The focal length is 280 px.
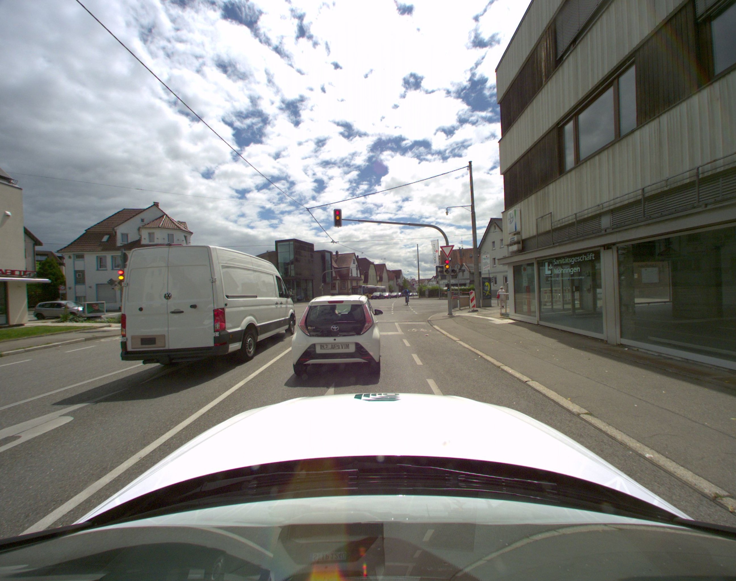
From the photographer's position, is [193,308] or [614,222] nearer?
[193,308]

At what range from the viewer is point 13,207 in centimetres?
1449

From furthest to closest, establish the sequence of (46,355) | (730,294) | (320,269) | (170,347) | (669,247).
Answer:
(320,269) → (730,294) → (669,247) → (46,355) → (170,347)

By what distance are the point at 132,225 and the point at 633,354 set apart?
156ft

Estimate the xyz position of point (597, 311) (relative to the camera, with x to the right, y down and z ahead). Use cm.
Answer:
(563, 56, 690)

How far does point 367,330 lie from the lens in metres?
4.98

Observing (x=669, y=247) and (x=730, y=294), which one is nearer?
(x=669, y=247)

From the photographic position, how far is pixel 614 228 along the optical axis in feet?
20.6

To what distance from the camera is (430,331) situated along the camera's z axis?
1028 cm

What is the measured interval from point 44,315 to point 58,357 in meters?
24.3

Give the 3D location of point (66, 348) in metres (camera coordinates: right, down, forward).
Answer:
(-10.79, 2.07, 9.69)

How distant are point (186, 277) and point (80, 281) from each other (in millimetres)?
43406

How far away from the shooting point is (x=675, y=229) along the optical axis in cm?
476

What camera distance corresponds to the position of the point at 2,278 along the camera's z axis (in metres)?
13.5

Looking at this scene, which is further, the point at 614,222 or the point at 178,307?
the point at 614,222

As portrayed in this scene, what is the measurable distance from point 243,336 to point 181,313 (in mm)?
1312

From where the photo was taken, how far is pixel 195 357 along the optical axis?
514 centimetres

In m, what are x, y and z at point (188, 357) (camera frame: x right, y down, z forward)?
(-3.47, 1.26, 5.17)

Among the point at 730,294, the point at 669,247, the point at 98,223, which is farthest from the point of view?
the point at 98,223

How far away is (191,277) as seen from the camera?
5284mm

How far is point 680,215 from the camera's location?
180 inches

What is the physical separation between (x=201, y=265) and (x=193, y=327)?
3.85ft

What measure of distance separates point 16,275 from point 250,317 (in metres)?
17.3
